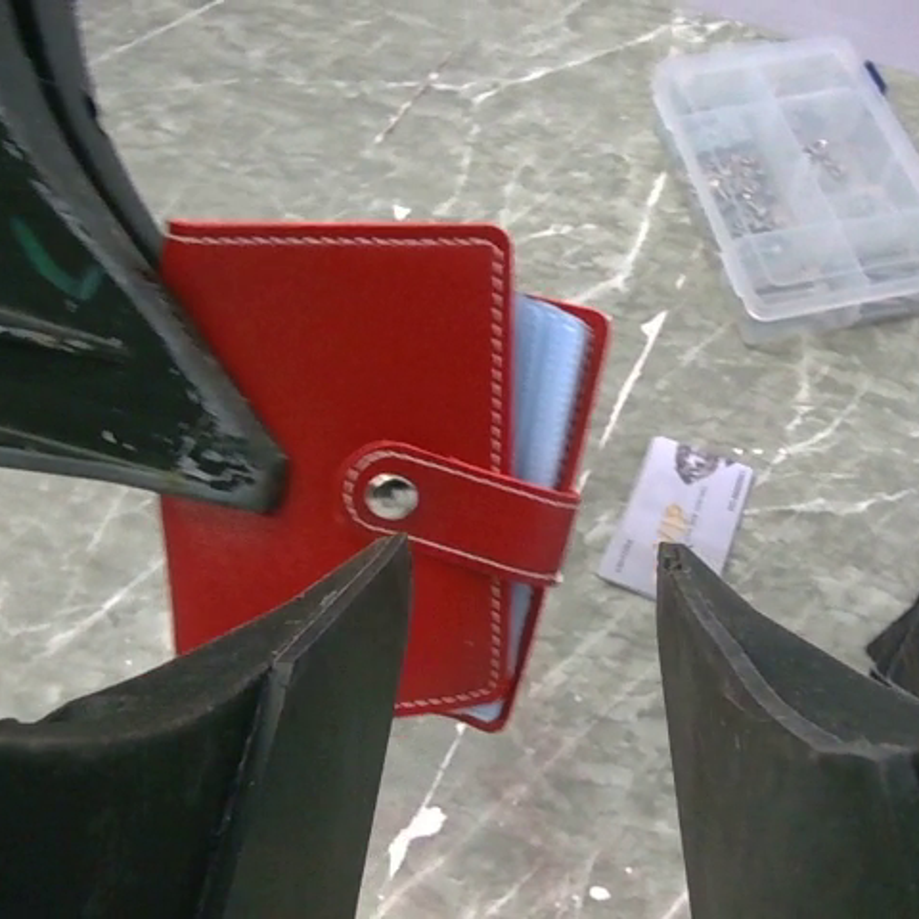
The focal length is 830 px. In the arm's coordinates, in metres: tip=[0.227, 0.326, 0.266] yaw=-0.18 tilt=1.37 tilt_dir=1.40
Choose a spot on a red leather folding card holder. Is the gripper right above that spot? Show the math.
Red leather folding card holder: pixel (351, 314)
Spot straight below the gripper: (535, 604)
Error right in the image ~ -0.034 m
Error up in the image ~ 0.044 m
Image right, in the arm's axes = (cos(yaw), sin(yaw)) = (cos(-0.18), sin(-0.18)) = (0.984, -0.179)
Image up, in the arm's axes = (-sin(yaw), cos(yaw)) = (0.179, 0.984)
Move = error right * image right + error up * image up = -0.034 * (0.984, -0.179) + 0.044 * (0.179, 0.984) = (-0.026, 0.049) m
Goal = tip + move = (0.227, 0.326) + (-0.026, 0.049) = (0.201, 0.375) m
Distance to move = sqrt((-0.026)**2 + 0.049**2) = 0.055 m
Lined up (within 0.02 m)? 0.055 >= 0.02, so no
